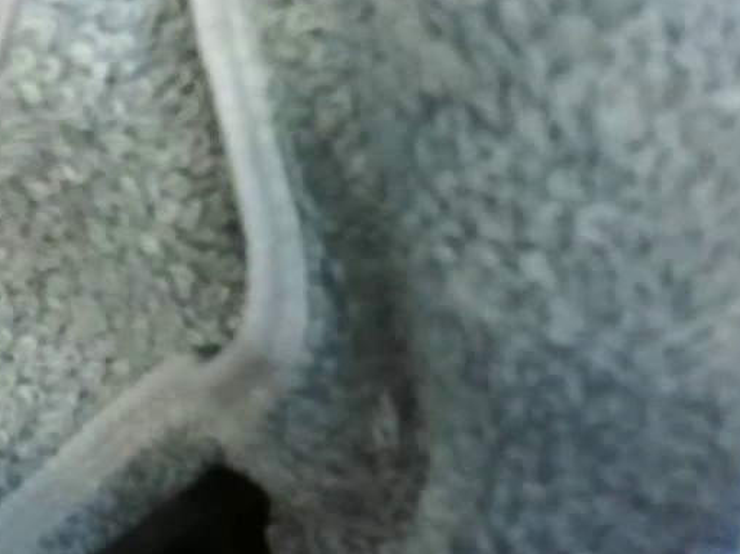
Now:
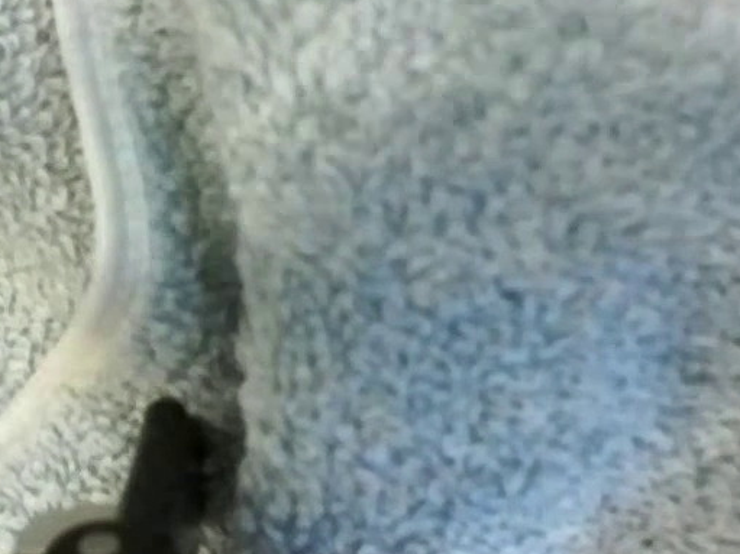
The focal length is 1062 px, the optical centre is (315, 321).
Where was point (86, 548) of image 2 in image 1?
on the gripper
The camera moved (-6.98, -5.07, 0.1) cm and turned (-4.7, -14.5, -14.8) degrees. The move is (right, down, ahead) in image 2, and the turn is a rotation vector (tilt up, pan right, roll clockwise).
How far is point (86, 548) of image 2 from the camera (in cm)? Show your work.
Match in image 1: it moves with the camera, so can't triangulate
Estimated depth ~ 11.3 cm
